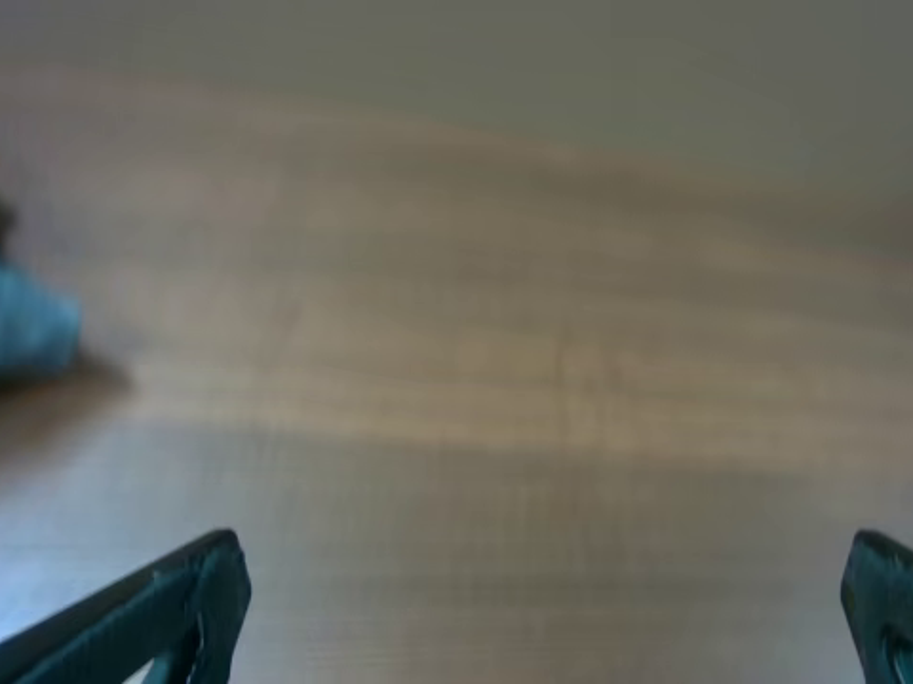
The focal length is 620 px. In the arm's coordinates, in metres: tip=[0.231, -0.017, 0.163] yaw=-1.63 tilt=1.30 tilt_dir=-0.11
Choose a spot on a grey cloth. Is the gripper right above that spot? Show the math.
Grey cloth: at (10, 325)
Spot straight below the gripper: below the picture
Offset right in the picture ≈ -0.212 m
Offset up in the picture ≈ 0.152 m
Picture right, in the arm's axes = (cos(yaw), sin(yaw)) = (cos(-1.63), sin(-1.63)) = (-0.059, -0.998)
Picture up, in the arm's axes = (-sin(yaw), cos(yaw)) = (0.998, -0.059)
Move = offset right * picture right + offset up * picture up = -0.212 * (-0.059, -0.998) + 0.152 * (0.998, -0.059) = (0.164, 0.203) m
New position = tip + move = (0.231, -0.017) + (0.164, 0.203) = (0.395, 0.186) m
Distance to move = sqrt(0.164^2 + 0.203^2) = 0.261 m
Lined up (within 0.02 m)? 0.261 >= 0.02, so no
